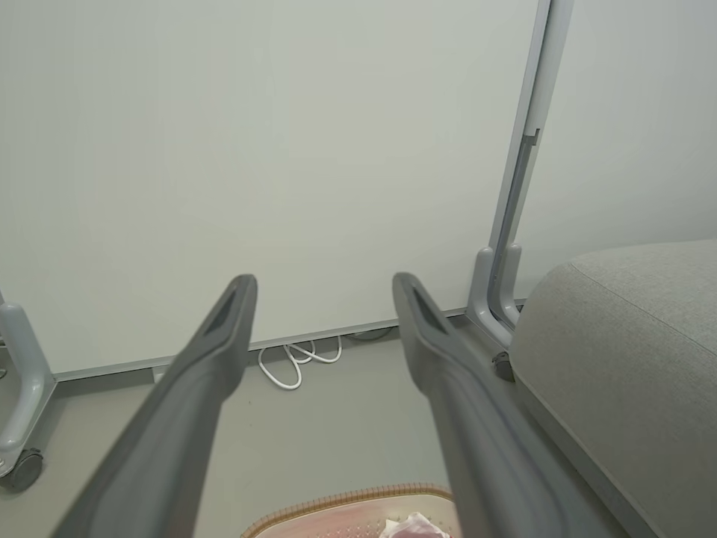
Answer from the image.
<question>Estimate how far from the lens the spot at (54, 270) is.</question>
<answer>Approximately 59.0 centimetres.</answer>
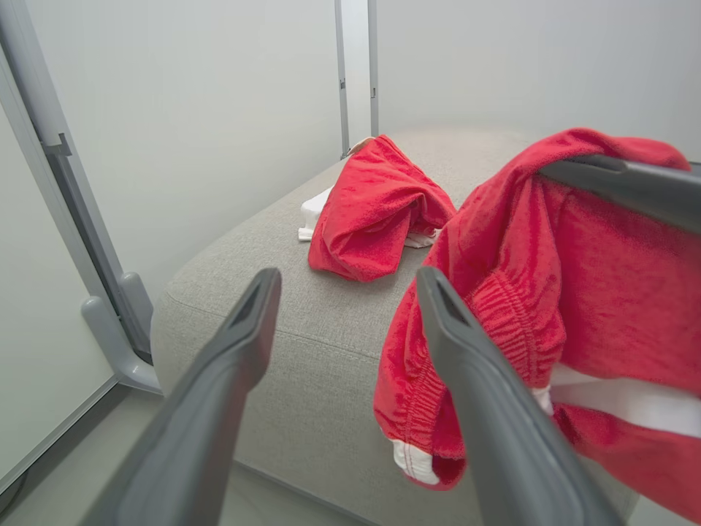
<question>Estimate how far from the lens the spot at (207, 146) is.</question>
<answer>Approximately 80.8 centimetres.</answer>
